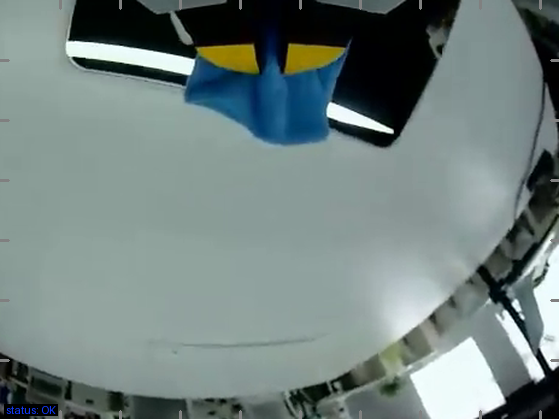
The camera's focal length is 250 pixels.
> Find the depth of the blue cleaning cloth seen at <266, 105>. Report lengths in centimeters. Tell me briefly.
Roughly 11.1 centimeters from the viewpoint.
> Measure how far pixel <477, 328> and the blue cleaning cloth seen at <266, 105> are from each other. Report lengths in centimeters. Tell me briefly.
Somewhere around 526.5 centimeters.
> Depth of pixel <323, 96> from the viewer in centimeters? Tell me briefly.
Approximately 11.9 centimeters.
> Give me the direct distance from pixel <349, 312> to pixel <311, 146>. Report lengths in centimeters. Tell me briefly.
Roughly 32.3 centimeters.
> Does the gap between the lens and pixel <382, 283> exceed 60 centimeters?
no
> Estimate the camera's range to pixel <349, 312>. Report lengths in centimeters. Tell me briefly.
Pixel <349, 312> sits about 38.9 centimeters away.
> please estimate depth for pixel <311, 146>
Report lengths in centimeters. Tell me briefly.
I'd estimate 16.9 centimeters.
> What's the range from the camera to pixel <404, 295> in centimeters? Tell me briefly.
Looks like 42.4 centimeters.
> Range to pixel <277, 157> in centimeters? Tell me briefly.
The depth is 16.9 centimeters.
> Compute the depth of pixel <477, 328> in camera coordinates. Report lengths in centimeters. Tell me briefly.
Close to 320.7 centimeters.
